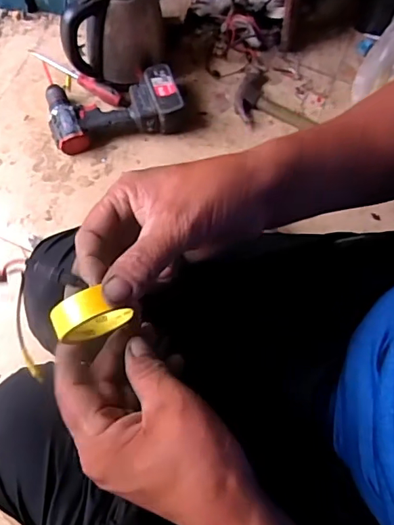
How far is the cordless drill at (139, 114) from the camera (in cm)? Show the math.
Edge pixels: (48, 122), (183, 97)
Actual size across the view ~ 26.2 cm
Apparent size = sqrt((183 - 48)**2 + (122 - 97)**2) = 137 px
Focal length ~ 480 px
Depth = focal length * actual size / apparent size = 480 * 26.2 / 137 = 91.8 cm
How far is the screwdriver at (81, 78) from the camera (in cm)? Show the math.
Edge pixels: (30, 53), (121, 95)
Actual size across the view ~ 20.2 cm
Apparent size = sqrt((121 - 30)**2 + (95 - 53)**2) = 100 px
Depth = focal length * actual size / apparent size = 480 * 20.2 / 100 = 97.0 cm
